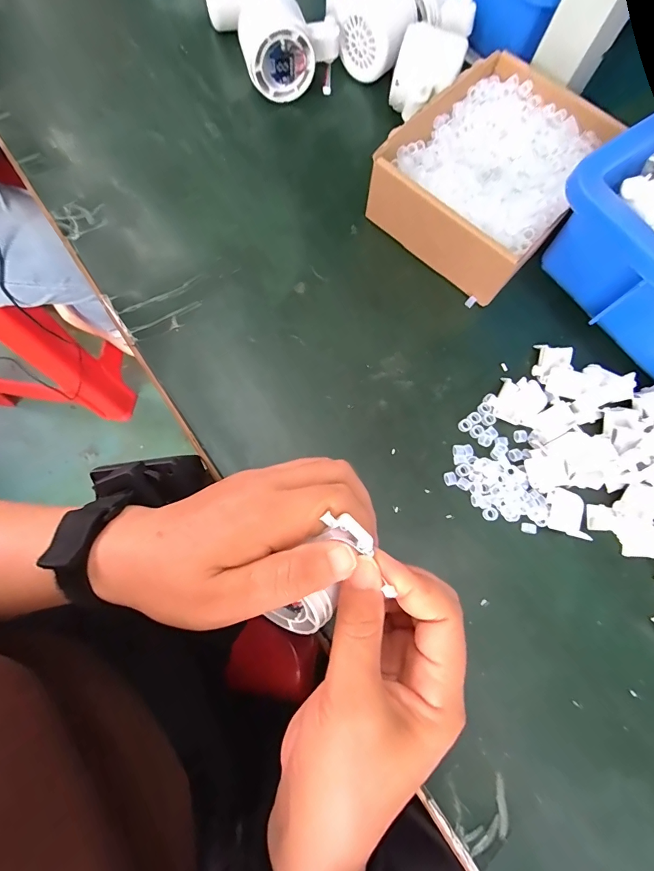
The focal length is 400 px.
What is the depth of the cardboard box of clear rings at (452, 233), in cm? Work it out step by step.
Edges: (549, 77), (414, 257)
Physical size ≈ 18.2 cm
Size in pixels = √((549 - 414)² + (257 - 77)²) = 225 px
Distance = focal length × physical size / size in pixels = 400 × 18.2 / 225 = 32.4 cm
